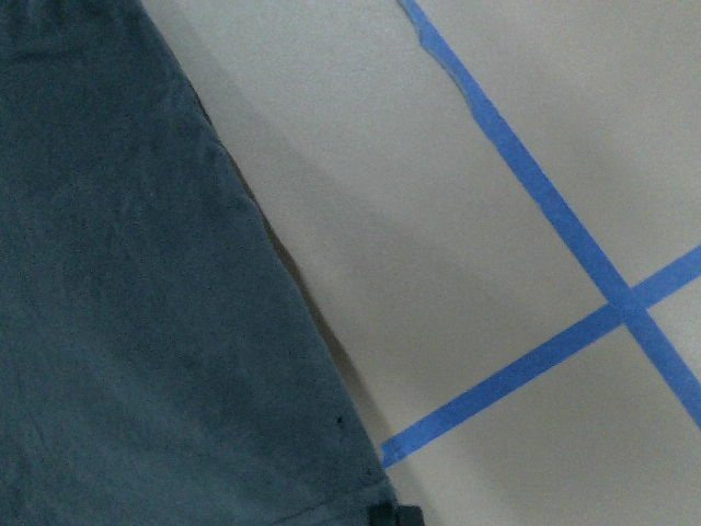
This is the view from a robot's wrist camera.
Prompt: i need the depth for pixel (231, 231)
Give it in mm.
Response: About 230mm.

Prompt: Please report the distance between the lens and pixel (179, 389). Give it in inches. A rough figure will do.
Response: Estimated at 9in.

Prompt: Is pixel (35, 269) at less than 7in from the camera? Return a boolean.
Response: False

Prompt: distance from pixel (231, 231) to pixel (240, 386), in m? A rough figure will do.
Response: Around 0.07m, point to point.

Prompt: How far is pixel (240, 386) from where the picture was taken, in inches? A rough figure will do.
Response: It's 8in away.

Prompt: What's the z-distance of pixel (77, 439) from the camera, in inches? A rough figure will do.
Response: The depth is 9in.

